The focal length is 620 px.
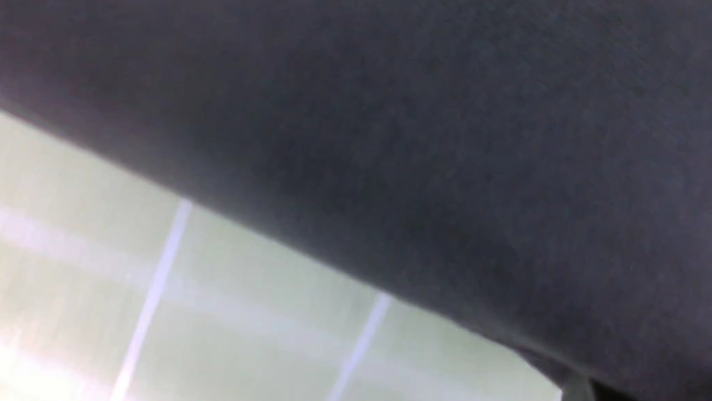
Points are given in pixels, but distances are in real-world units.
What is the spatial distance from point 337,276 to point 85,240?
2.12 inches

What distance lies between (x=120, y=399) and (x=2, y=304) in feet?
0.109

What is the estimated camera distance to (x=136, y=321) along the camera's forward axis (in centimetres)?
14.1

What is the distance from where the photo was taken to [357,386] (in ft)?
0.456

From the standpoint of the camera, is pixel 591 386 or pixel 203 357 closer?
pixel 591 386

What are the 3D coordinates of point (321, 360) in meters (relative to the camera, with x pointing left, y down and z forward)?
(0.008, 0.036, 0.138)

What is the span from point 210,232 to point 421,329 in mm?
49

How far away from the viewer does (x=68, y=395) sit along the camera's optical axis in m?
0.149

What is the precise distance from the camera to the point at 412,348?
0.440ft

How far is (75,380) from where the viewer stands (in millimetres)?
148

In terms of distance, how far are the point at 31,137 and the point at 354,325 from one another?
0.250 feet

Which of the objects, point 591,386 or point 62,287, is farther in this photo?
point 62,287

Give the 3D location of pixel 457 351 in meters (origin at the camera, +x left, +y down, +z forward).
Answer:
(-0.022, 0.033, 0.133)

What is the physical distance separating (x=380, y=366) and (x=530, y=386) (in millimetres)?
33

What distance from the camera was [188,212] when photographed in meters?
0.132

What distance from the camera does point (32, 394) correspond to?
15.0 cm

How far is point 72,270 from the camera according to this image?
5.49 inches

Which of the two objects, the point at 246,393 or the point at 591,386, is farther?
the point at 246,393

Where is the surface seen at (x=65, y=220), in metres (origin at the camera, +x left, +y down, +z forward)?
(0.061, 0.004, 0.136)

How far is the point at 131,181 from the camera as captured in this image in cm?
13.2

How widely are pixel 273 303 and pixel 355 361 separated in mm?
22
